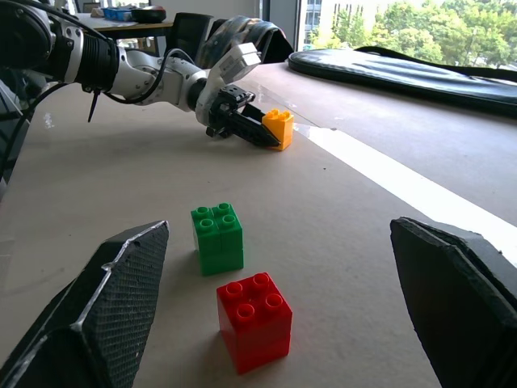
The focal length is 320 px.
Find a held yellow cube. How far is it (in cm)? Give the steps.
Pixel: (279, 128)
Edges: (277, 109), (277, 150)
Size in the image = 150 - 109 = 41 px
Physical size ≈ 5.1 cm
Distance from the camera = focal length × physical size / size in the image = 320 × 5.1 / 41 = 39.8 cm
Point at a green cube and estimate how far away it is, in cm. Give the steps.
Pixel: (217, 237)
Edges: (213, 207), (225, 271)
Size in the image = √((225 - 213)² + (271 - 207)²) = 65 px
Physical size ≈ 4.7 cm
Distance from the camera = focal length × physical size / size in the image = 320 × 4.7 / 65 = 23.1 cm
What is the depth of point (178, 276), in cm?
23.2
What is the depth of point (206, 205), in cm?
30.3
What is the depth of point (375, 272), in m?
0.229
